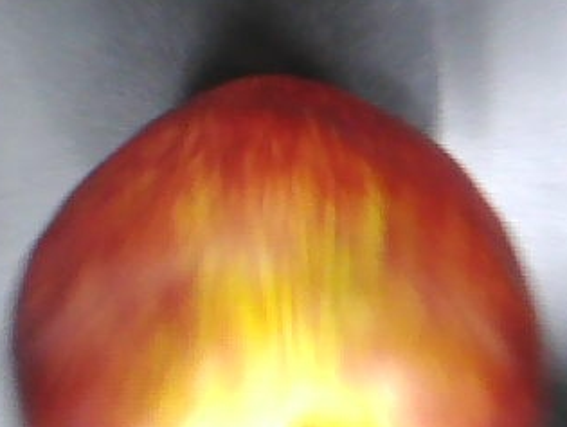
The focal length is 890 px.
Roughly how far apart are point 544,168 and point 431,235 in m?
0.073

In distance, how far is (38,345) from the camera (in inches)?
4.25

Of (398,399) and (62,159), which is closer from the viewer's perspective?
(398,399)

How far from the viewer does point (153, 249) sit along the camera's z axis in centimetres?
10.1

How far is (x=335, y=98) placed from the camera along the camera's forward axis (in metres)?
0.115

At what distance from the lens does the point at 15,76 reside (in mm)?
163

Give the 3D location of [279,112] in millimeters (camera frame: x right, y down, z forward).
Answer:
(0, -12, 108)

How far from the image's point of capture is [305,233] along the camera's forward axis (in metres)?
0.098

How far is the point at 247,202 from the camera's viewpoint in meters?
0.100

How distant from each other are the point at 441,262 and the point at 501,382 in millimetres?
15

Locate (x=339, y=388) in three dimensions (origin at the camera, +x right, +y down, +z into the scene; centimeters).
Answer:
(0.6, 1.9, 9.6)

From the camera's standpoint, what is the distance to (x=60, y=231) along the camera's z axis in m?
0.114

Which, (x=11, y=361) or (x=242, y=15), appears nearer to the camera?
(x=11, y=361)

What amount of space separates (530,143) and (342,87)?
36 millimetres

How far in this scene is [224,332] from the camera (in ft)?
0.318

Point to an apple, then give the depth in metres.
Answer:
[283,316], 0.096 metres

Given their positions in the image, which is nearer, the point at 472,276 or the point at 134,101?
the point at 472,276
